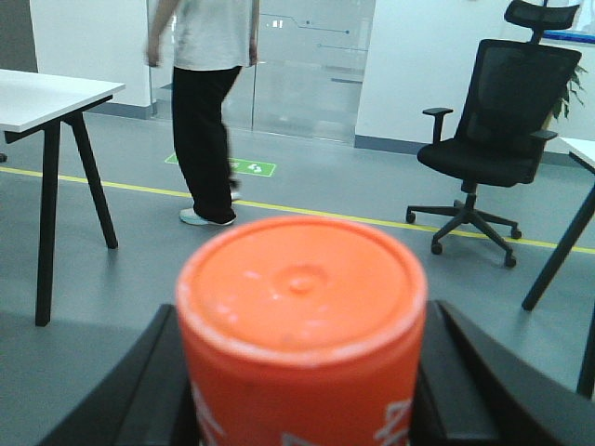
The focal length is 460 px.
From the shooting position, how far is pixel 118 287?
1.78 metres

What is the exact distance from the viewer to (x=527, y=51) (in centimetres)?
216.0

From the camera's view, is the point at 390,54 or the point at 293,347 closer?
the point at 293,347

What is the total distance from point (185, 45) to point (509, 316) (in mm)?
1628

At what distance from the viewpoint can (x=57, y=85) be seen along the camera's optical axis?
1682mm

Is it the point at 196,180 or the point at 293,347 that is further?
the point at 196,180

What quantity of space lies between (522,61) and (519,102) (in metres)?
0.19

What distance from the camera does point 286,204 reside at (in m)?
2.60

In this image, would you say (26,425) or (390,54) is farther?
(390,54)

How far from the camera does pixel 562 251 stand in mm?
1705

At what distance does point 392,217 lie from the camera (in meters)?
2.57

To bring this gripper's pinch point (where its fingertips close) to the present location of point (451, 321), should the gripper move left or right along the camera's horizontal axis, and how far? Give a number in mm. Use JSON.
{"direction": "right", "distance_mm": 31}

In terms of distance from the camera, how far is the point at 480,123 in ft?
7.59

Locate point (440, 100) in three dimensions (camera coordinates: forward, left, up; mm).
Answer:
(3516, -1077, 809)

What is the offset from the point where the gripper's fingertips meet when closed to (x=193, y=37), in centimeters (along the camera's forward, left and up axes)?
(159.3, 38.3, 65.7)

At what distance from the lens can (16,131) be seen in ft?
4.08

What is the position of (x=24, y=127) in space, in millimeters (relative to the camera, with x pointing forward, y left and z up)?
(1258, 736, 215)

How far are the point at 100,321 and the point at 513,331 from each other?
1497 mm

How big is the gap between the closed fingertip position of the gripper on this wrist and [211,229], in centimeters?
218.1

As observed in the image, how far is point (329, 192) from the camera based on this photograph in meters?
2.81

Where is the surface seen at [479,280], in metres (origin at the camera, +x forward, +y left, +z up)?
(2.061, -0.804, -0.323)

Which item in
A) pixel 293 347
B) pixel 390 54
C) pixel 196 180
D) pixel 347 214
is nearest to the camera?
pixel 293 347

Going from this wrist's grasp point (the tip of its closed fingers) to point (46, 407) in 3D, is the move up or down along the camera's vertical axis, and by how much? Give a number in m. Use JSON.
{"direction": "down", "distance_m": 0.520}

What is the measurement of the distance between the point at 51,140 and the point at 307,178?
1775mm

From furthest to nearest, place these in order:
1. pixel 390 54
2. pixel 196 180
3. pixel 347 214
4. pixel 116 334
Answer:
pixel 390 54 → pixel 347 214 → pixel 196 180 → pixel 116 334

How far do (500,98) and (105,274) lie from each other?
6.408ft

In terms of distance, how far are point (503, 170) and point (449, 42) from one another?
5.417 feet
